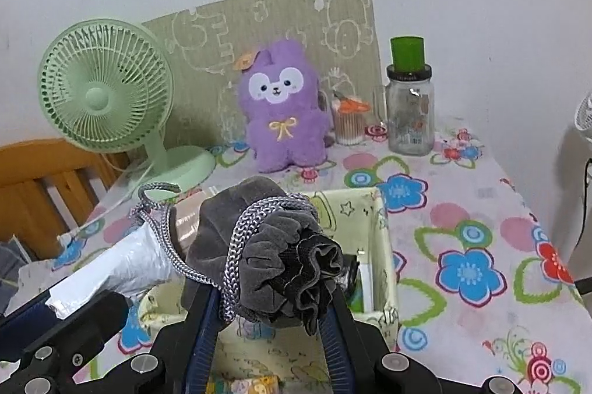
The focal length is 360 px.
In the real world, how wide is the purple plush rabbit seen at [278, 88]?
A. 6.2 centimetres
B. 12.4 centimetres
B
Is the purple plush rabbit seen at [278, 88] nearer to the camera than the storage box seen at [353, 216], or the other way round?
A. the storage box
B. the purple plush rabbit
A
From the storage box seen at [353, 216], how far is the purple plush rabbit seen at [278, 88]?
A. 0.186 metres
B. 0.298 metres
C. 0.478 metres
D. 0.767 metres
B
